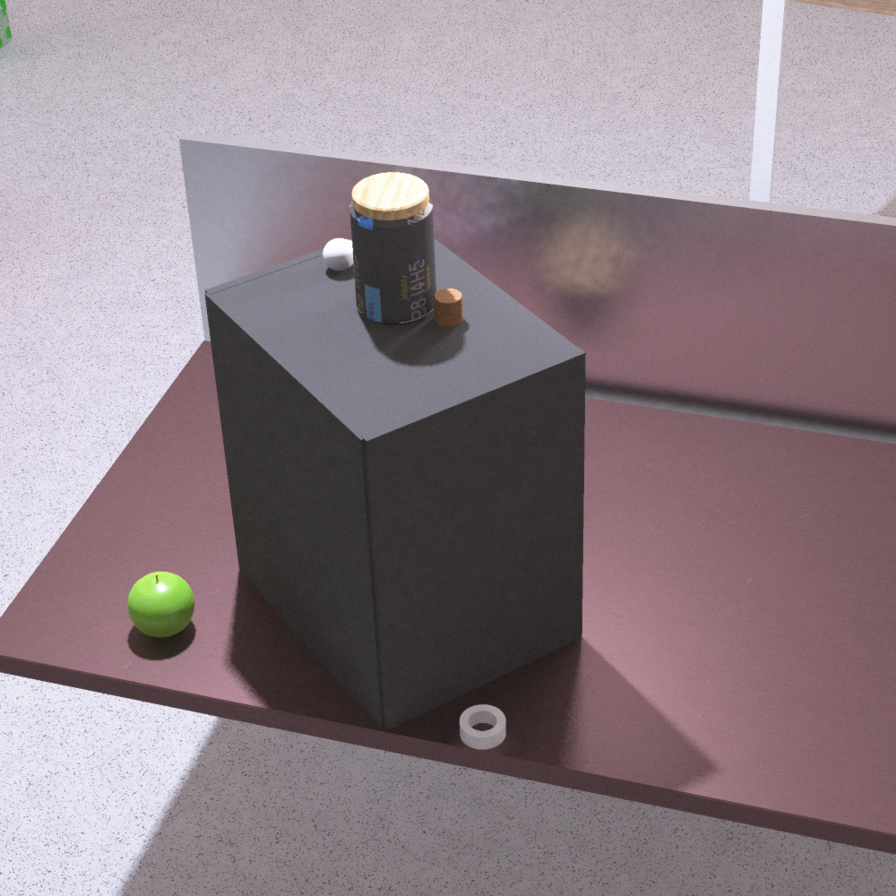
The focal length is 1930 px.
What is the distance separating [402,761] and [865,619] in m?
1.083

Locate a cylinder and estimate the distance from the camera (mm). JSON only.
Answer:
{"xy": [448, 307], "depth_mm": 2082}

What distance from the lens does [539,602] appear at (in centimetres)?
221.4

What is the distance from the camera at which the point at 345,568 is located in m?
2.098

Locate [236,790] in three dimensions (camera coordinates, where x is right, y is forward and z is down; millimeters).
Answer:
(-343, 3125, 554)

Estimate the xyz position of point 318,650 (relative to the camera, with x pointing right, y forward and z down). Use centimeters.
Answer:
(-15.2, 226.5, 23.7)

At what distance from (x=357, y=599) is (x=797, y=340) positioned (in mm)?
786

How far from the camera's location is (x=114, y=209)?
4.674m

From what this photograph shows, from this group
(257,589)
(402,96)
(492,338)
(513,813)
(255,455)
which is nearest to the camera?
(492,338)

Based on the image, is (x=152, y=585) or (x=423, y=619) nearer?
(x=423, y=619)

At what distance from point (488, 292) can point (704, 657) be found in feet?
1.638

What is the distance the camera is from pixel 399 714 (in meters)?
2.173

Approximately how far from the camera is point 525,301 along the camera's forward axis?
8.702ft

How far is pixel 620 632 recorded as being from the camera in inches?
90.36

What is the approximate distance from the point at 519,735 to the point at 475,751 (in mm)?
54

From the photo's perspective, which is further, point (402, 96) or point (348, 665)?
point (402, 96)

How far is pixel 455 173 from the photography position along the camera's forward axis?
256.6 cm

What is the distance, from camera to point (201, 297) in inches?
110.99
